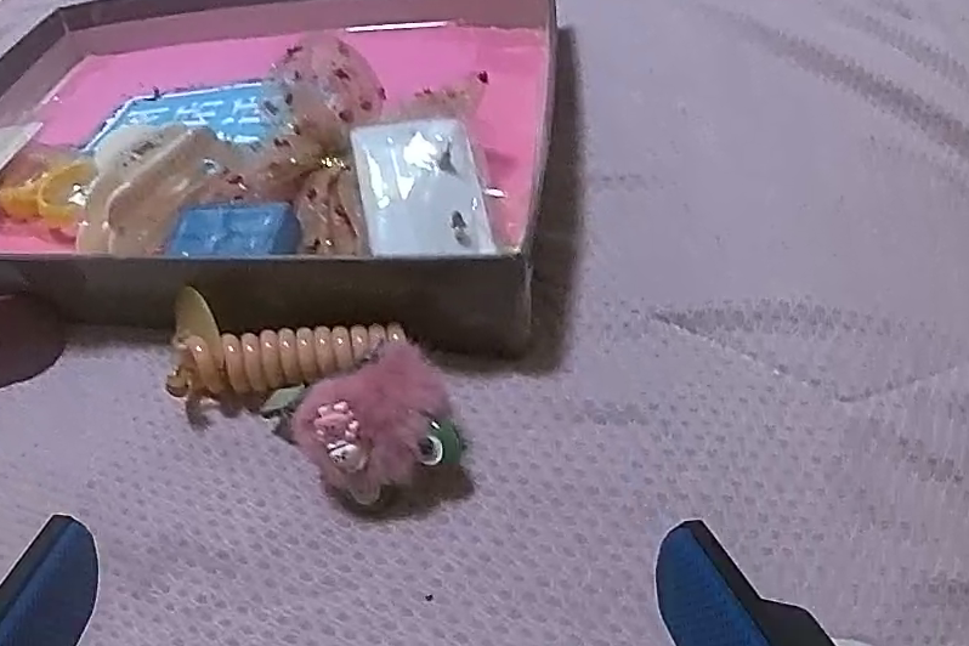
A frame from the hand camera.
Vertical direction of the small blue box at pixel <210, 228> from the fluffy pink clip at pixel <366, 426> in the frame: up
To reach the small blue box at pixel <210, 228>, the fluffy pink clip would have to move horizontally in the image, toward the left.
